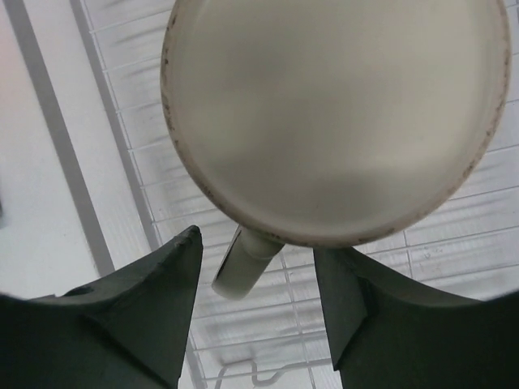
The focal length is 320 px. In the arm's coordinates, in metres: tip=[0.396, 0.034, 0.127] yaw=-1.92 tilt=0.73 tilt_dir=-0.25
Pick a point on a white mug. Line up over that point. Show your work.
White mug: pixel (327, 121)
Where the gripper would land: (257, 234)
Offset right in the image ~ 0.025 m
Offset up in the image ~ 0.048 m
Image right, in the arm's axes = (cos(yaw), sin(yaw)) = (cos(-1.92), sin(-1.92)) = (-0.342, -0.940)
Image up, in the arm's axes = (-sin(yaw), cos(yaw)) = (0.940, -0.342)
Move = offset right * image right + offset up * image up = 0.025 * (-0.342, -0.940) + 0.048 * (0.940, -0.342) = (0.037, -0.040) m
Goal = tip + move = (0.396, 0.034) + (0.037, -0.040) = (0.433, -0.006) m
Distance to move = sqrt(0.037**2 + (-0.040)**2) = 0.054 m
Lined up to begin with (within 0.02 m)? 0.054 >= 0.02, so no
